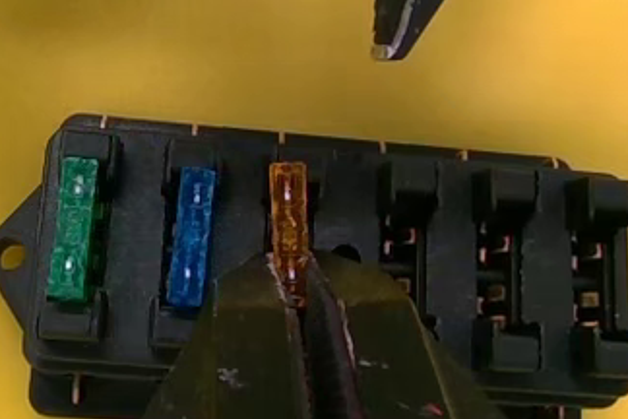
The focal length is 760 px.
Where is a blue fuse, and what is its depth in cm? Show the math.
Position in the image: (187, 237)
Endpoints: (183, 310), (199, 168)
Apparent size = √((199 - 183)² + (310 - 168)²) = 143 px
Actual size ≈ 2.2 cm
Depth = focal length × actual size / apparent size = 760 × 2.2 / 143 = 11.7 cm
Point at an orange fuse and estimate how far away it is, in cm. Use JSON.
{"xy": [285, 193], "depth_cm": 11.0}
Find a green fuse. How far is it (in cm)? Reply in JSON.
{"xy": [70, 245], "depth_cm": 11.3}
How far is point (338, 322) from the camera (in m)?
0.075
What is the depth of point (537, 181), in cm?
12.6
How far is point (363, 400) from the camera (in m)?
0.066
